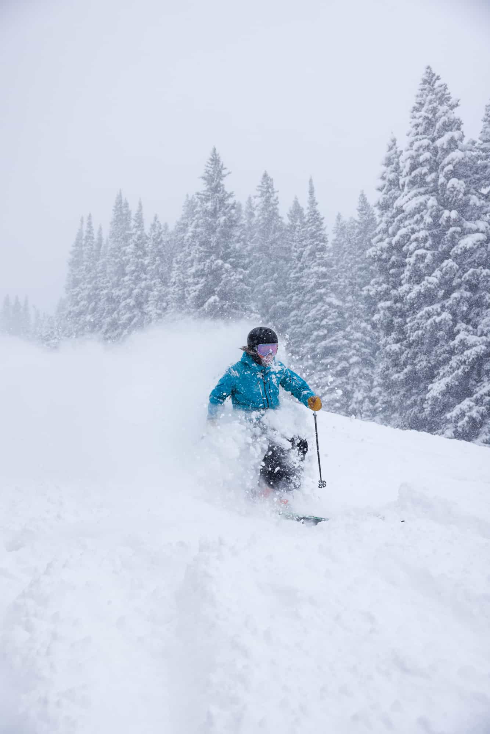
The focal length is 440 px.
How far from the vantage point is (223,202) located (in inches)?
1035

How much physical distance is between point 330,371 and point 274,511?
64.3 feet

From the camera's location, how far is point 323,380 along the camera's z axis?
2359cm

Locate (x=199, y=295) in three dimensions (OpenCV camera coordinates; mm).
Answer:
(-2643, -4151, 25203)

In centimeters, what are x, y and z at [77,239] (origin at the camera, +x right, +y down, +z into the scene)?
(-2173, -1658, 5662)

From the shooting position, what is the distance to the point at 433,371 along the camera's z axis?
56.2ft

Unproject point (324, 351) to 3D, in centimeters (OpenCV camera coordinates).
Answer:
(456, -89, 2486)

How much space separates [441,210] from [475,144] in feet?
13.0

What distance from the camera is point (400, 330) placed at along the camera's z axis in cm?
1838

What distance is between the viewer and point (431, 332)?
1625 cm

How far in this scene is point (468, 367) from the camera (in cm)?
1503

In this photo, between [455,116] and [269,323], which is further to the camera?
[269,323]

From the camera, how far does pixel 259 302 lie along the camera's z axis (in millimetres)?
28781

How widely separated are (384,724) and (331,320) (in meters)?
23.6

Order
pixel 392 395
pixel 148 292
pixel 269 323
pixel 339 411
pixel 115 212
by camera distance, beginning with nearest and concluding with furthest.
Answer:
pixel 392 395 < pixel 339 411 < pixel 269 323 < pixel 148 292 < pixel 115 212

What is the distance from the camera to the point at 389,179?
2019 cm

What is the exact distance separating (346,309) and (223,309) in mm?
8204

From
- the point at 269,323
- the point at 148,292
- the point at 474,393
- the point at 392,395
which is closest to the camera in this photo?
the point at 474,393

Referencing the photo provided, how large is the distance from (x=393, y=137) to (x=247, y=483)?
20.2m

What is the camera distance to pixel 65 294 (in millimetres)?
69875

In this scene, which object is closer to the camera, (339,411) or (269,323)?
(339,411)

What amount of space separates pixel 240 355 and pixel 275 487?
5.32m

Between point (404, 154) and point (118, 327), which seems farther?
point (118, 327)
